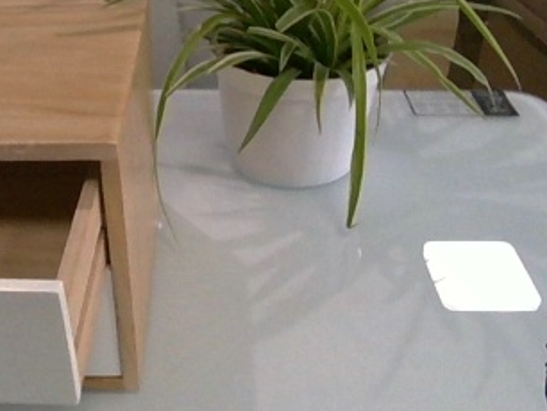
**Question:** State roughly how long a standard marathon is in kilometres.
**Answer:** A standard marathon is about 42.2 kilometres long.

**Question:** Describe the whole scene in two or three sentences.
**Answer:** A leafy plant in a white pot stands on a pale, glossy surface. To the left is a wooden unit with an open drawer that has a white front. A flat white piece with rounded corners lies on the right.

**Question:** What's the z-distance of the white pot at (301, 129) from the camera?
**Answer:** It's about 69.0 cm away.

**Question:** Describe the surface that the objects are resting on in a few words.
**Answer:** A smooth, pale, slightly glossy tabletop

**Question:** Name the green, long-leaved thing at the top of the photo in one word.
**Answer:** Plant

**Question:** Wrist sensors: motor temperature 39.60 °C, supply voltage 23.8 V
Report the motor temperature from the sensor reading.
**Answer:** The motor temperature is 39.60 °C.

